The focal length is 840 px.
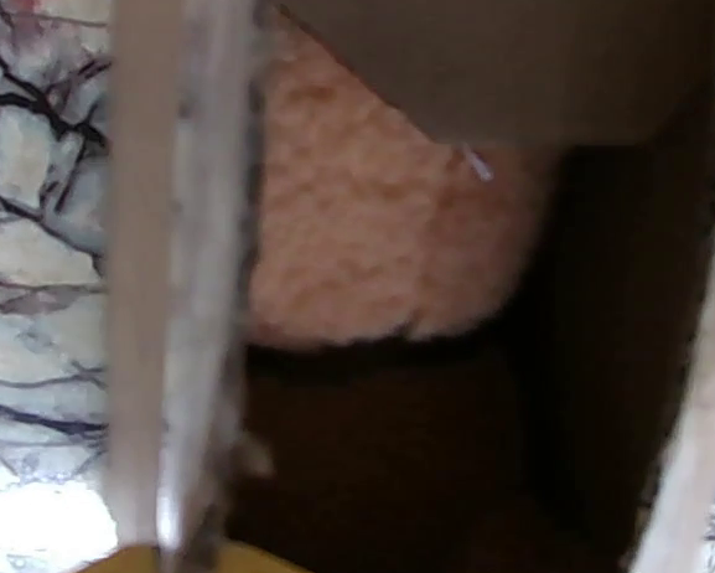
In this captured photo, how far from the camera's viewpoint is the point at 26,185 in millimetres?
267

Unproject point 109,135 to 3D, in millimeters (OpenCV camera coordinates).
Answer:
(-86, -52, 277)

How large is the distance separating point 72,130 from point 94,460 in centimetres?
12.6

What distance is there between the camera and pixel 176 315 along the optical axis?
0.213 ft

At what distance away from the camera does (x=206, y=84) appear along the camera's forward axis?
0.061m

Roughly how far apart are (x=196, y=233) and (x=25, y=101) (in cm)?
22.8

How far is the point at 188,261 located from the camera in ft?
0.209

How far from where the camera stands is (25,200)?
26.8 centimetres

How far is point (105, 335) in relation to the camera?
0.291 meters

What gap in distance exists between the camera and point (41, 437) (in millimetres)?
290

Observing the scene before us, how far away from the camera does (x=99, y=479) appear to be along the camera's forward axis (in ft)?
0.998

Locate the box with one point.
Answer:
[583,326]

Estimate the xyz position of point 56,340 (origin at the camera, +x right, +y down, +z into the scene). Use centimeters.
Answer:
(-10.7, 2.1, 28.4)
